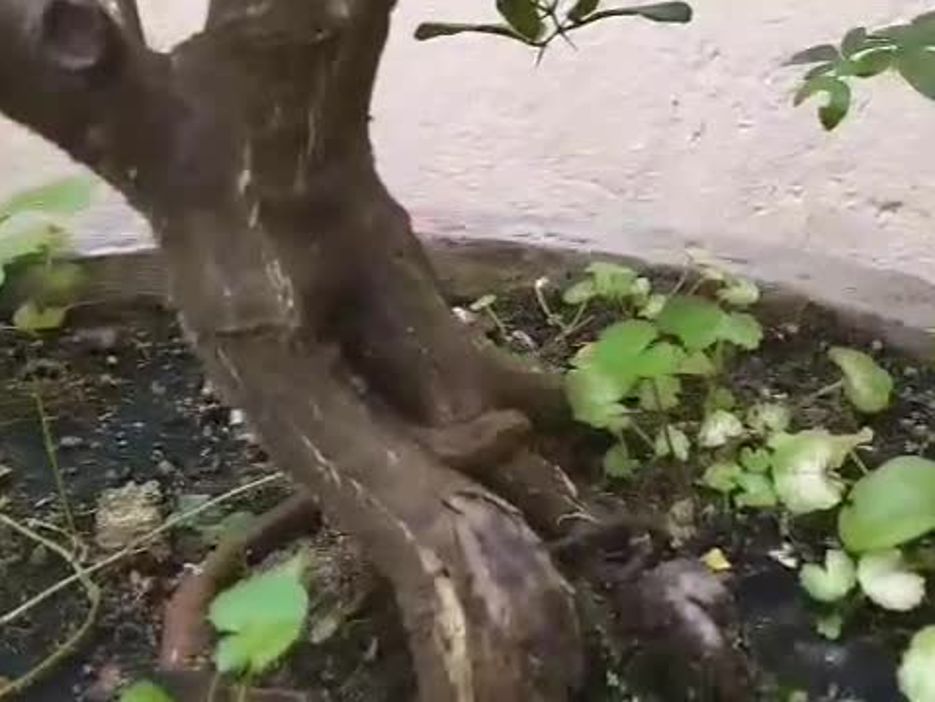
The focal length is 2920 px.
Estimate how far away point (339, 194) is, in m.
0.944
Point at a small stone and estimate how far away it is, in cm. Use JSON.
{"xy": [128, 515], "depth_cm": 103.6}
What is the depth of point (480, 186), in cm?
129.0
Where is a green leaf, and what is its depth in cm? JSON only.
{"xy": [900, 505], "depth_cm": 95.4}
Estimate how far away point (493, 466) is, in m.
0.945
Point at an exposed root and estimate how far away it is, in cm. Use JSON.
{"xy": [220, 573], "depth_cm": 97.9}
